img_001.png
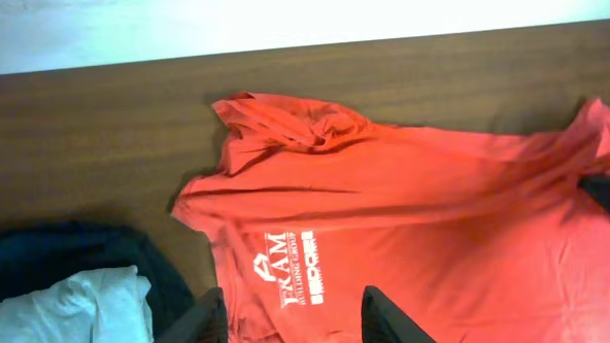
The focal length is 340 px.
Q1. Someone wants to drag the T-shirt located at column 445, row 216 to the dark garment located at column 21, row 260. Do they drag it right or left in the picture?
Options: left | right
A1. left

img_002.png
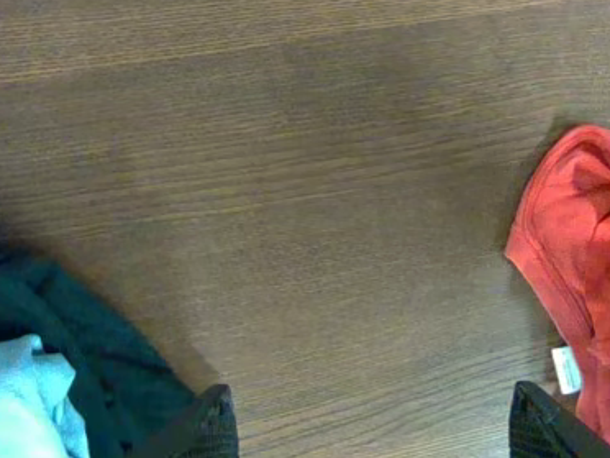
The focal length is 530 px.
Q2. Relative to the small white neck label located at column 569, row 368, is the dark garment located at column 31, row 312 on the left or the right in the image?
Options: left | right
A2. left

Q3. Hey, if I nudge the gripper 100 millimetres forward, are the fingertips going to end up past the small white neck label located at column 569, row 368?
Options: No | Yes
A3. No

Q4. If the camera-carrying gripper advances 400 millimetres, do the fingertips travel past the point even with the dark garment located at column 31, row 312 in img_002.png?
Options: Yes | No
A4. Yes

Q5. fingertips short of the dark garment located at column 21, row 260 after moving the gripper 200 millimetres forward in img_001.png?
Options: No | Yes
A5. Yes

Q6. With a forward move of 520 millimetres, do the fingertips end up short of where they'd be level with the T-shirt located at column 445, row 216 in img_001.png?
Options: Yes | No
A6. No

